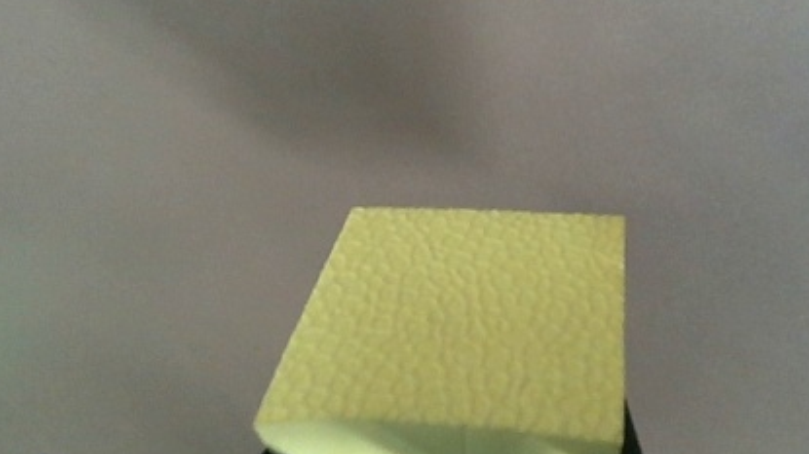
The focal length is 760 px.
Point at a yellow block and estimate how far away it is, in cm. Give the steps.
Position in the image: (443, 398)
Edge pixels: (258, 417), (622, 417)
Span in pixels = 622 − 258 = 364 px
Physical span ≈ 5.7 cm
Distance = focal length × physical span ÷ span in pixels = 760 × 5.7 ÷ 364 = 11.9 cm
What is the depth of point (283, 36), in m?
0.258
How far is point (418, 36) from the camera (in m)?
0.253
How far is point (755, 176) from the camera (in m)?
0.266
